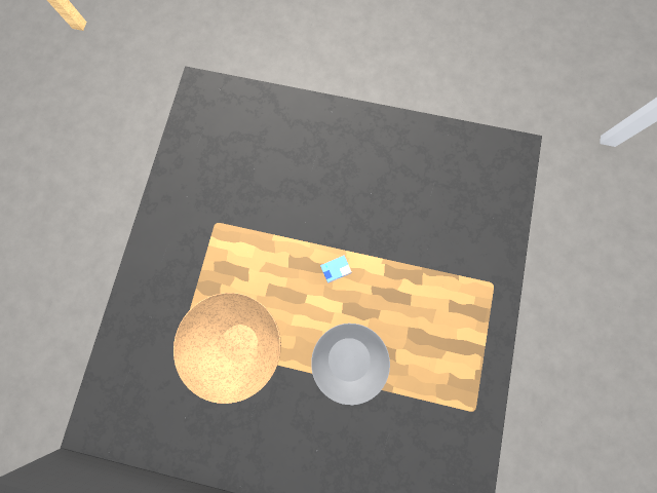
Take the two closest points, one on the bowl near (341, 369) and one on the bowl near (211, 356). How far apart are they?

roughly 64 mm

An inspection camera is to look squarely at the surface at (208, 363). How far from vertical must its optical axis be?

roughly 45 degrees

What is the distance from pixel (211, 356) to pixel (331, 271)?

roughly 316 mm

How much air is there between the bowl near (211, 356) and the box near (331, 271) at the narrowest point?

roughly 145 mm

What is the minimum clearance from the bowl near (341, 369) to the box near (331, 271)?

roughly 101 mm

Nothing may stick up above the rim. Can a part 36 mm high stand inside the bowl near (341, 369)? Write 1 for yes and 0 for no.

1

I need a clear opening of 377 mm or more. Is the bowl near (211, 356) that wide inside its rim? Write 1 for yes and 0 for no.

0

